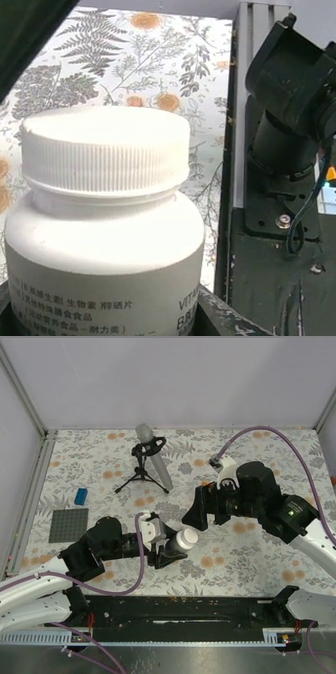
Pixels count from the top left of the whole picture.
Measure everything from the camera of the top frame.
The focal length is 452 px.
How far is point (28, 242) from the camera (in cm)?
9.8
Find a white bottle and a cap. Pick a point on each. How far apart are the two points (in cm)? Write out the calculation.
White bottle: at (105, 282), depth ~ 9.3 cm
Cap: at (105, 151), depth ~ 8.7 cm
Gap in the image plane ~ 2.6 cm
Depth gap = 9.3 - 8.7 = 0.6 cm
Total distance = sqrt(gap in the image plane**2 + depth gap**2) = sqrt(2.6**2 + 0.6**2) = 2.7 cm
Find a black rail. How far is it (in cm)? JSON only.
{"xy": [303, 293], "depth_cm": 39.6}
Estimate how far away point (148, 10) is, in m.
0.692
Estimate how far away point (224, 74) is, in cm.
57.3
